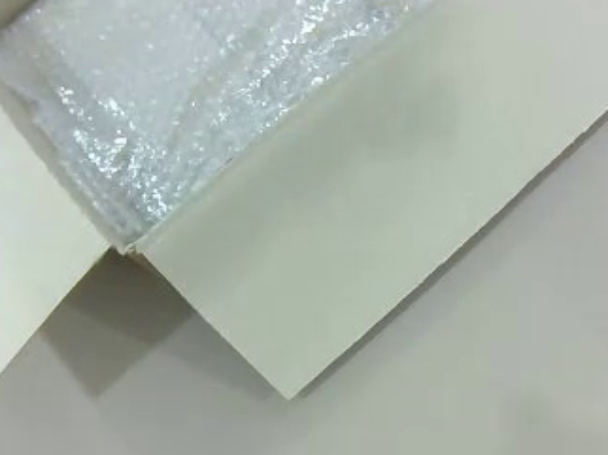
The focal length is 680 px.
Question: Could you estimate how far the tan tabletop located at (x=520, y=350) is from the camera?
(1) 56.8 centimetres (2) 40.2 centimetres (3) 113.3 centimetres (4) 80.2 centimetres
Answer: (2)

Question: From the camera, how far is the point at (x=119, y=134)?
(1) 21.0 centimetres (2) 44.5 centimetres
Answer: (2)

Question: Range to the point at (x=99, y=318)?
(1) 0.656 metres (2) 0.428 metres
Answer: (2)

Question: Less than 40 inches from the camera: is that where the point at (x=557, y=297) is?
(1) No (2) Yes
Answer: (2)

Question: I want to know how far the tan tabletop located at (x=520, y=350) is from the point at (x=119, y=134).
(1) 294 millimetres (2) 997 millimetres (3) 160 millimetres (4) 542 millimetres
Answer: (1)

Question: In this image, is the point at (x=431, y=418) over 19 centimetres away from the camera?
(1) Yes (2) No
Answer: (1)

